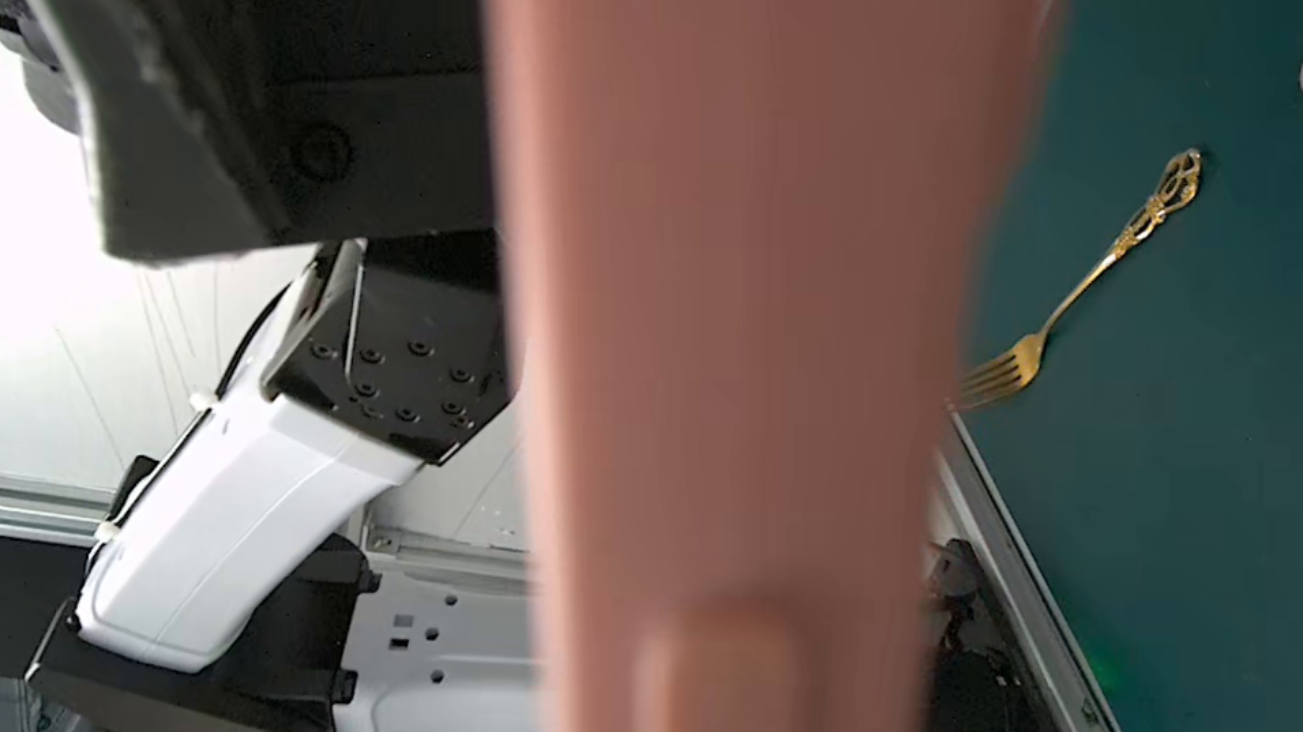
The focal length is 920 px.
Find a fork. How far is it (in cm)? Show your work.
Location: (1005, 374)
Opposite edges: (969, 409), (1199, 168)
Apparent size = sqrt((1199 - 969)^2 + (409 - 168)^2) = 333 px
Physical size: about 19.1 cm
Distance from the camera = focal length * physical size / apparent size = 920 * 19.1 / 333 = 52.8 cm
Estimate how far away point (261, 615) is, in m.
0.377
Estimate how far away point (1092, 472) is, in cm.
45.7
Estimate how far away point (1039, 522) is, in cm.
49.1
